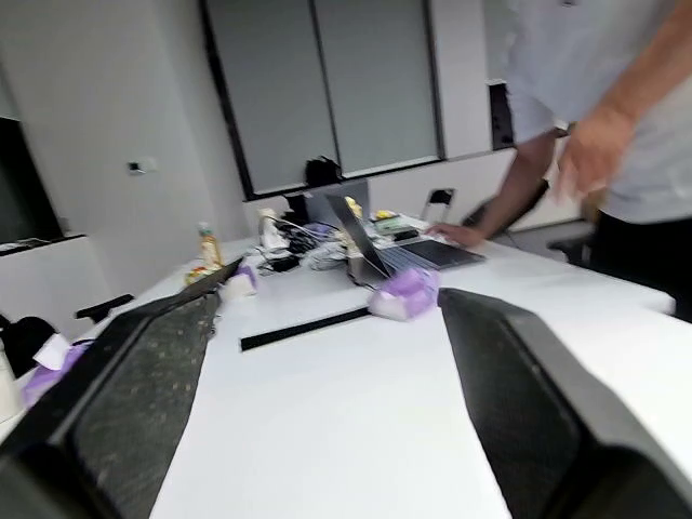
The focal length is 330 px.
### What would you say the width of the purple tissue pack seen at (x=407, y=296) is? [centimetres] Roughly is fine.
Looks like 8 cm.

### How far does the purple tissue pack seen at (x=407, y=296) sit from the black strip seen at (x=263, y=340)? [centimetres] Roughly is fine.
Somewhere around 28 cm.

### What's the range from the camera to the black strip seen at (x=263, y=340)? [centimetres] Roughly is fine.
The depth is 62 cm.

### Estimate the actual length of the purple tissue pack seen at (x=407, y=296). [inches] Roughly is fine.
Roughly 6 in.

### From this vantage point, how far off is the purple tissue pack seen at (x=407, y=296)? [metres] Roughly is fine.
The camera is 0.58 m from the purple tissue pack seen at (x=407, y=296).

